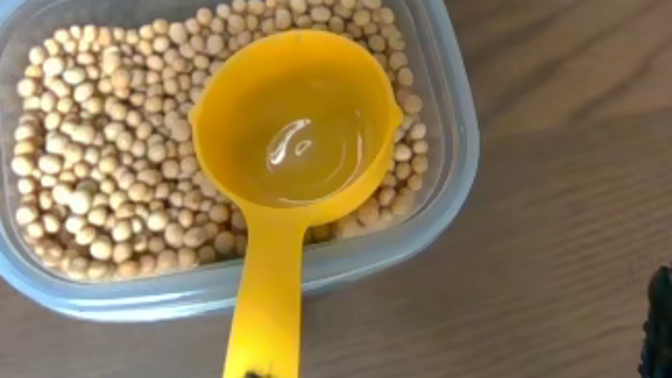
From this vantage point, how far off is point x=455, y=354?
I'd say 11.0 in.

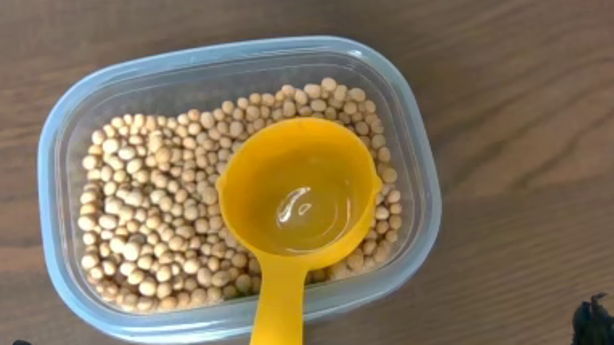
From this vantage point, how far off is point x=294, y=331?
I'd say 7.3 in.

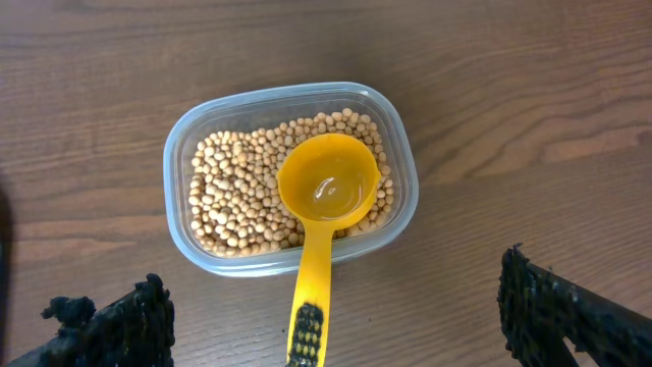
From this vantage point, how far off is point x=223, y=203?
I'd say 8.8 in.

